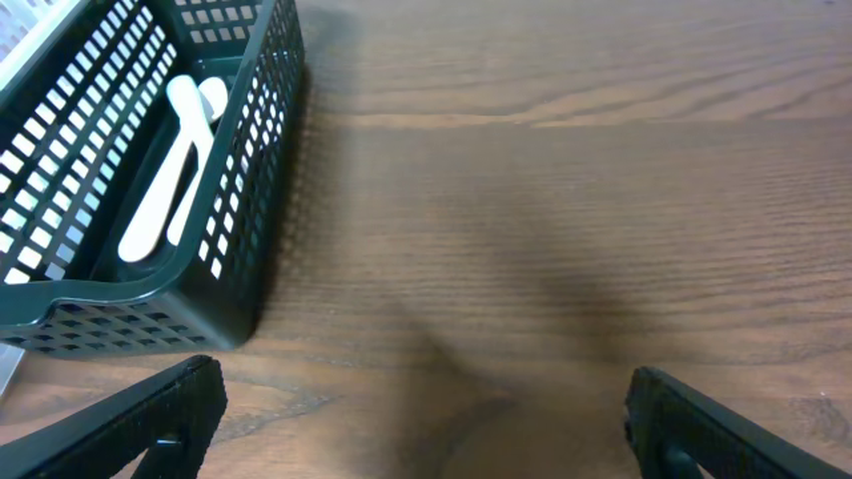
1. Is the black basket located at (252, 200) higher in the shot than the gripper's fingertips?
yes
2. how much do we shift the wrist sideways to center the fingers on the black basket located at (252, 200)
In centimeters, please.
left: 8.6
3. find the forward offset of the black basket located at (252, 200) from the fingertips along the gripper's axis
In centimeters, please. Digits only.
13.3
